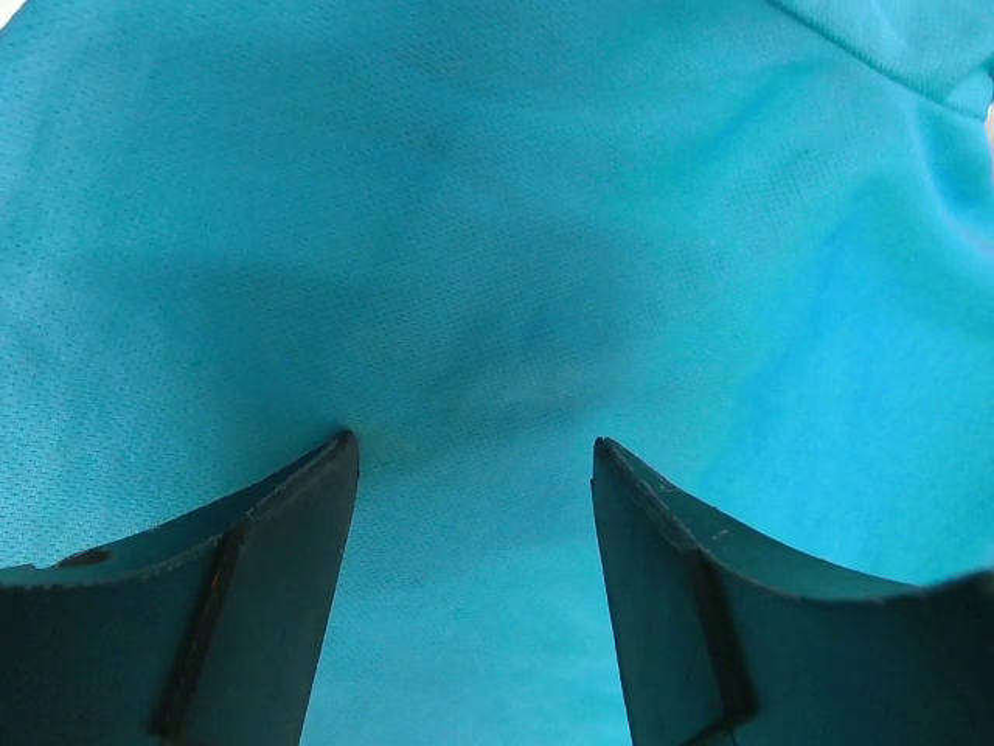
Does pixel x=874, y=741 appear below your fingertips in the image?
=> Yes.
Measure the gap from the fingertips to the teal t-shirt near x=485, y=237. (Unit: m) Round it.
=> 0.05 metres.
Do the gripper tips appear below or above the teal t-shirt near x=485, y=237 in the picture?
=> Below.
